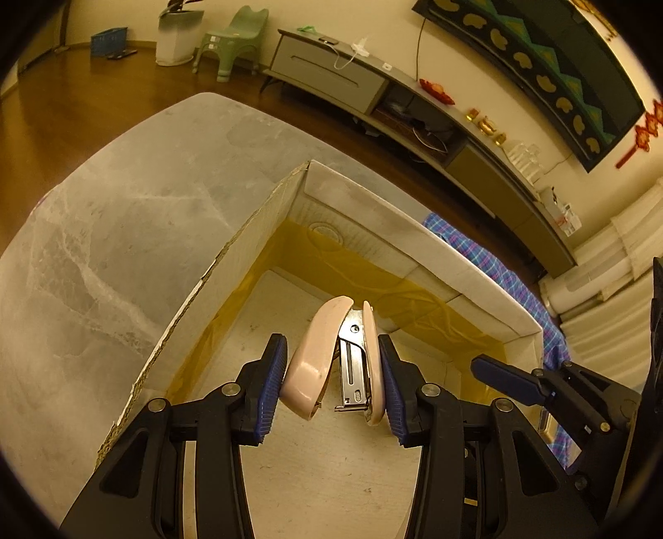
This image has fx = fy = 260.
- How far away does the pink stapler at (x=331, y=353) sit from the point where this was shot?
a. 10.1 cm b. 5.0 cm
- a
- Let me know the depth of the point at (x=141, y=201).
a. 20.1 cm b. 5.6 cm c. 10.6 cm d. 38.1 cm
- a
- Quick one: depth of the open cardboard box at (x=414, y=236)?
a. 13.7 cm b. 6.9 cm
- a
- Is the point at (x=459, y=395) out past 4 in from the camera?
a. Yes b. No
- a
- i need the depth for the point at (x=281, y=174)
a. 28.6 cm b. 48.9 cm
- a
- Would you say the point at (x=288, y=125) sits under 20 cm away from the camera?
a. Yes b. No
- b
